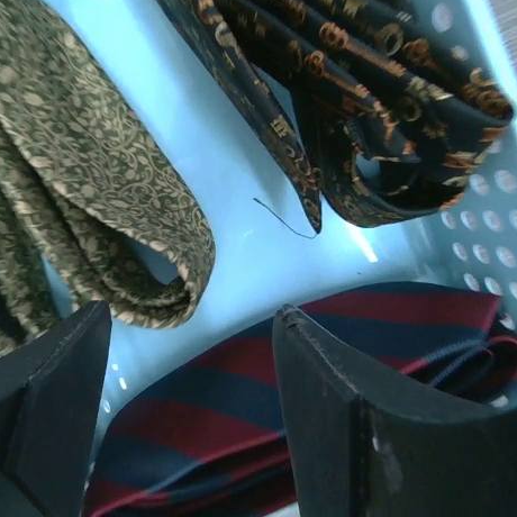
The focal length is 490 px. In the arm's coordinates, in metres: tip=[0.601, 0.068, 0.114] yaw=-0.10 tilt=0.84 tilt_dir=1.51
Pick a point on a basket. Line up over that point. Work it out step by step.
Basket: at (255, 192)
Where the gripper would land: (194, 294)
Offset right in the image ≈ 0.027 m
Offset up in the image ≈ 0.044 m
Image right, in the arm's axes = (cos(yaw), sin(yaw)) = (cos(-0.10), sin(-0.10)) = (0.995, -0.100)
Image up, in the arm's axes = (-sin(yaw), cos(yaw)) = (0.100, 0.995)
Move = offset right × image right + offset up × image up = 0.027 × (0.995, -0.100) + 0.044 × (0.100, 0.995) = (0.031, 0.041) m
New position = tip + move = (0.601, 0.068) + (0.031, 0.041) = (0.632, 0.109) m
Distance to move = √(0.031² + 0.041²) = 0.051 m
Lined up before moving (within 0.02 m)? 0.051 ≥ 0.02, so no
